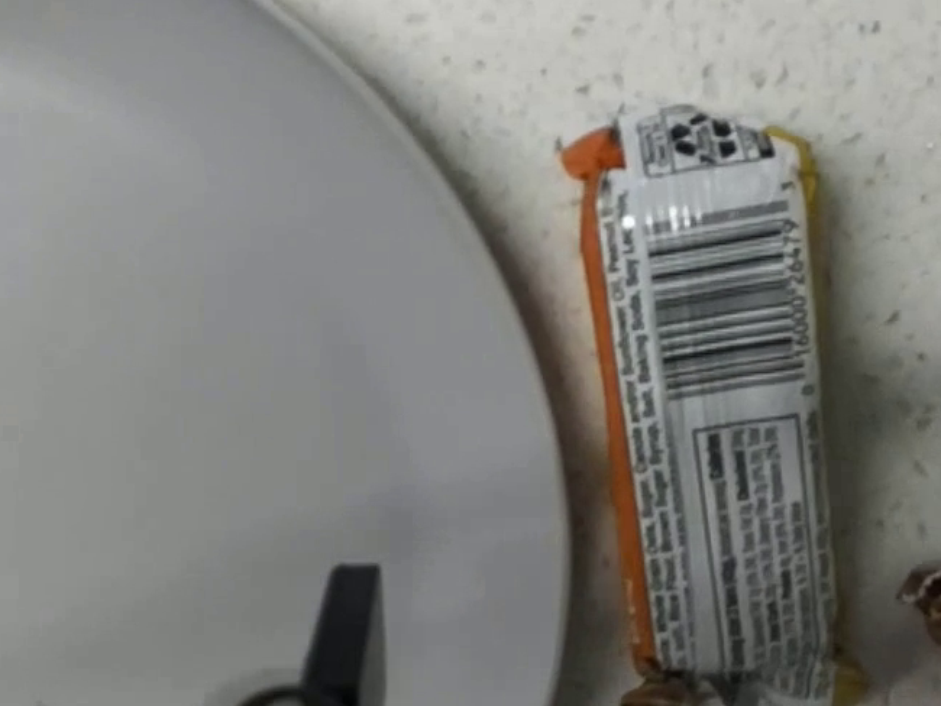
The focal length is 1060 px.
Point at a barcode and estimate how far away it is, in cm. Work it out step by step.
Location: (726, 290)
Edges: (715, 214), (741, 387)
Apparent span = √((741 − 715)² + (387 − 214)²) = 175 px
True span ≈ 3.1 cm
Distance from the camera = focal length × true span / apparent span = 1060 × 3.1 / 175 = 18.8 cm
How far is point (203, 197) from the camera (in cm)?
20.9
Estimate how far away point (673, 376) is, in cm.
19.1
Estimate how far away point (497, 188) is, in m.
0.21
